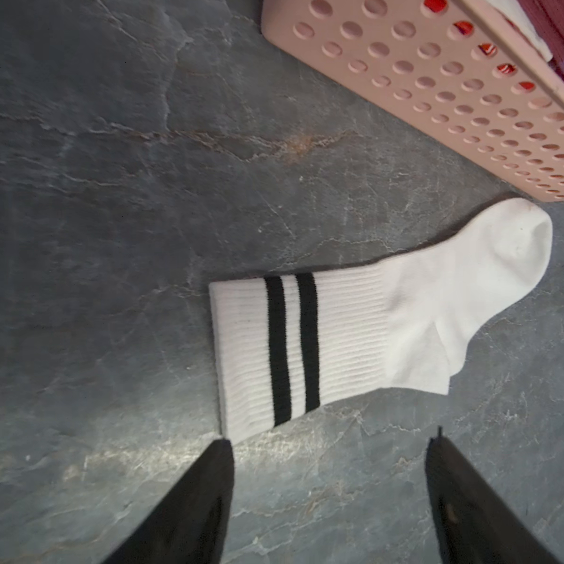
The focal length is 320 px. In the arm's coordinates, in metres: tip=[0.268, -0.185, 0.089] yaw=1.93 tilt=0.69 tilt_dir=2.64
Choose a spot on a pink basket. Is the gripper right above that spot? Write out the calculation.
Pink basket: at (447, 67)
Going straight down, the gripper lands at: (248, 385)
Offset right in the image: about 0.076 m
Offset up in the image: about 0.137 m
Image right, in the arm's axes = (cos(yaw), sin(yaw)) = (cos(1.93), sin(1.93)) = (-0.352, 0.936)
Image up, in the arm's axes = (-sin(yaw), cos(yaw)) = (-0.936, -0.352)
Move = offset right * image right + offset up * image up = 0.076 * (-0.352, 0.936) + 0.137 * (-0.936, -0.352) = (-0.155, 0.023) m
Target = tip + move = (0.268, -0.185) + (-0.155, 0.023) = (0.113, -0.162) m
Length of the move = sqrt((-0.155)^2 + 0.023^2) = 0.157 m
Lined up (within 0.02 m)? 0.157 >= 0.02, so no
